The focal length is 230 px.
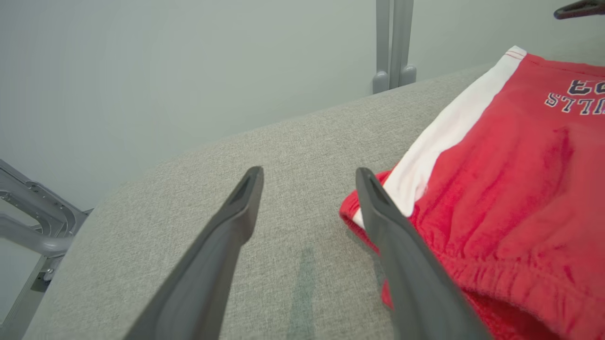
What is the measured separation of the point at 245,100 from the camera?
1.833 ft

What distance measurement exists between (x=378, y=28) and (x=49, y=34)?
64.6cm

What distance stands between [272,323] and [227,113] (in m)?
0.518

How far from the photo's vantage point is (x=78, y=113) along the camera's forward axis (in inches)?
19.90

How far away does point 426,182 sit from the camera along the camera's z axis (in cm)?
14.1

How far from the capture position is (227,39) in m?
0.461

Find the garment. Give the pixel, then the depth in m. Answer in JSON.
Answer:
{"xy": [496, 189], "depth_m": 0.131}

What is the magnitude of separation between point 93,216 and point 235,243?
30.7 centimetres

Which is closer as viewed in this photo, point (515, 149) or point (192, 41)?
point (515, 149)

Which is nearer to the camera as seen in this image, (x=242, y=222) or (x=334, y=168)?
(x=242, y=222)

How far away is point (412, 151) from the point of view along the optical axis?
6.32 inches

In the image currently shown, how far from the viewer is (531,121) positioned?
0.164 meters

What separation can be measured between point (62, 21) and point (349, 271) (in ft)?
2.021

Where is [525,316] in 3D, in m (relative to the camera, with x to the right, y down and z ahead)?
(0.085, 0.059, 0.082)

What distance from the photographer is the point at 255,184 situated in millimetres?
94

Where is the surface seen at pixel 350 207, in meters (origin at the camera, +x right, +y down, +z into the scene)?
(0.028, 0.026, 0.134)

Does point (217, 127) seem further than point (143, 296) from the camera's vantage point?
Yes

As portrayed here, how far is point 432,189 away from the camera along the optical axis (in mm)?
137
